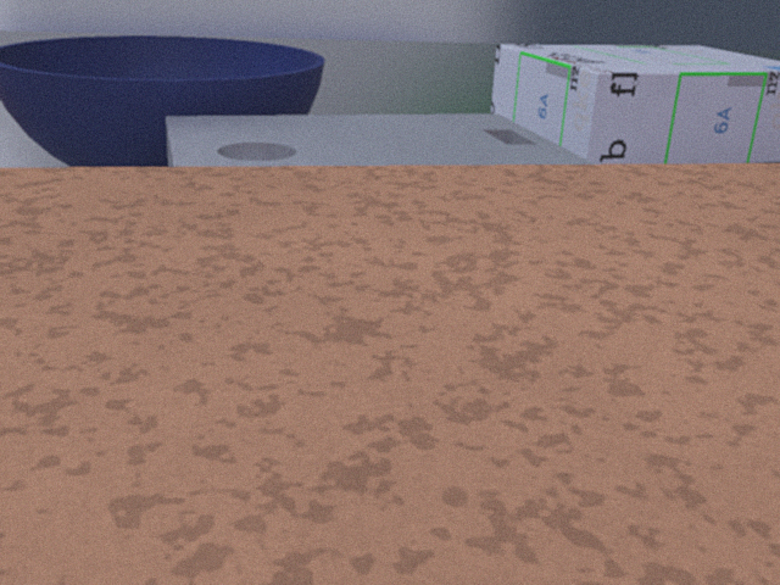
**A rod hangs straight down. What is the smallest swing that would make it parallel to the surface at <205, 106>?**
around 13°

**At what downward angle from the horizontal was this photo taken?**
around 23°

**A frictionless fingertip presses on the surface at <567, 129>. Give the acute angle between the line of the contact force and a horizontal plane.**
around 0°

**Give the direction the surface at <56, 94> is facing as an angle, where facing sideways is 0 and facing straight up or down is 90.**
around 10°

